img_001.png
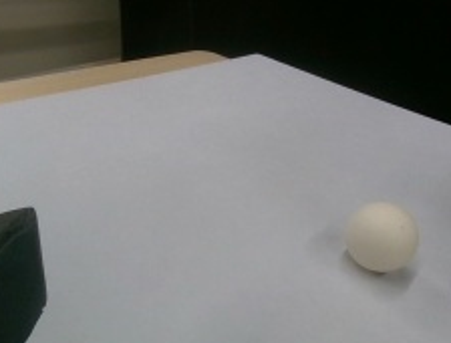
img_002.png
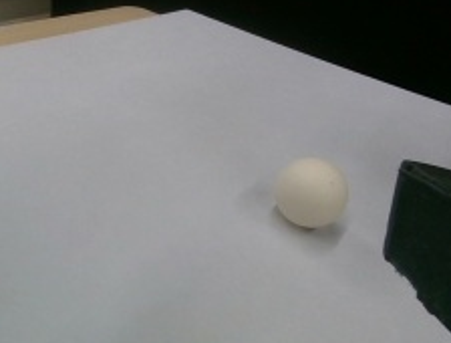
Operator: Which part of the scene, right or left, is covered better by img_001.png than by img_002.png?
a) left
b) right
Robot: a) left
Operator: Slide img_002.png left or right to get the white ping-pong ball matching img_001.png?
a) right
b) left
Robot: a) right
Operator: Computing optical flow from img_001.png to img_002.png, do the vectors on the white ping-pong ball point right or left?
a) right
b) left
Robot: b) left
